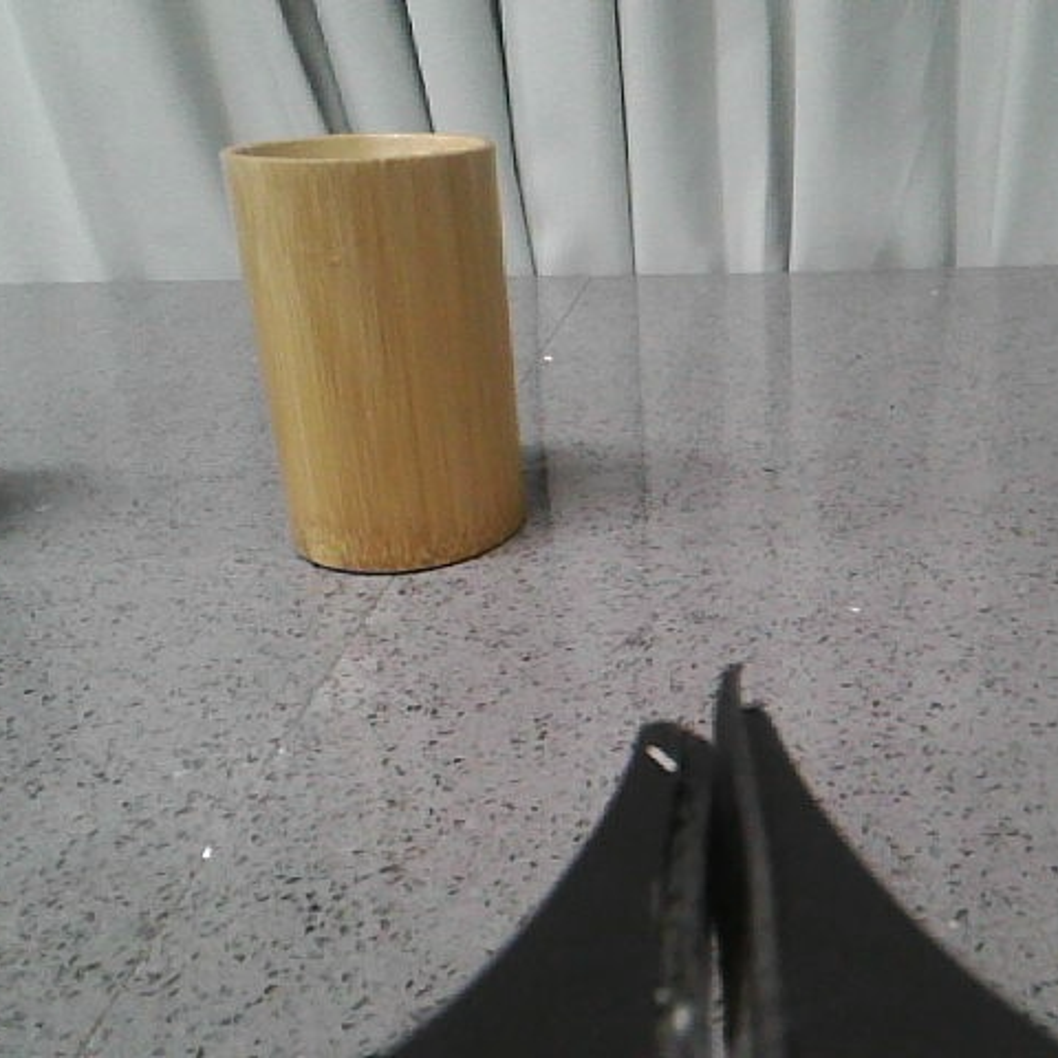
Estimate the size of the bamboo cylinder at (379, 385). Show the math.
Physical span ~ 14.8 cm
Edges: (357, 136), (396, 568)
Span in the image = sqrt((396 - 357)**2 + (568 - 136)**2) = 434 px
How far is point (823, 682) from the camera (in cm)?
29.0
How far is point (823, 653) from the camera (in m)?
0.304
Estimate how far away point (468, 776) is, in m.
0.260
